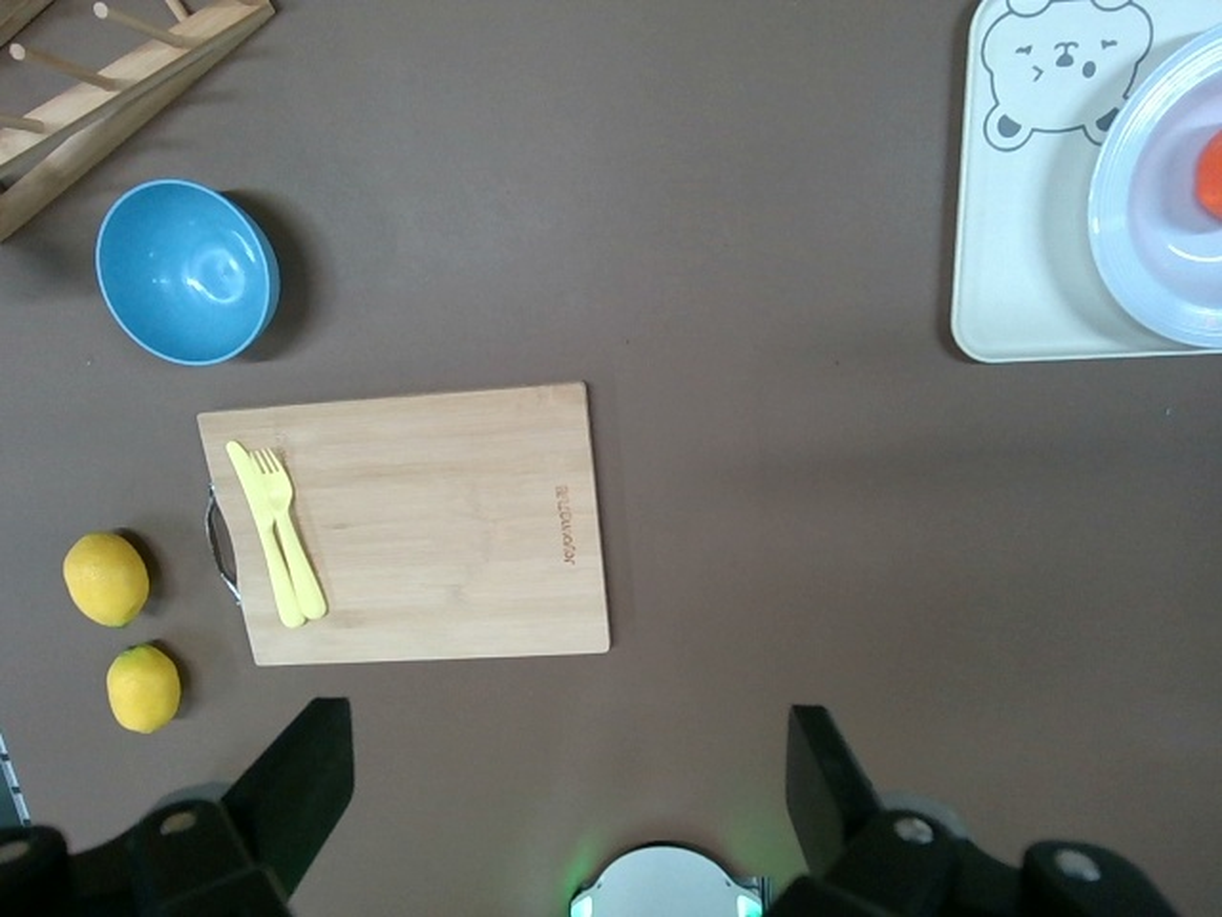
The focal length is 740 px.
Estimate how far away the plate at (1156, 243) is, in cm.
52.0
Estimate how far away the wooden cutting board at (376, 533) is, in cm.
65.9
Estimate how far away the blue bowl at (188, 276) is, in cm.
57.4
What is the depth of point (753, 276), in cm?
57.7
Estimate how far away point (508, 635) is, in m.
0.658
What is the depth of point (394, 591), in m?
0.653
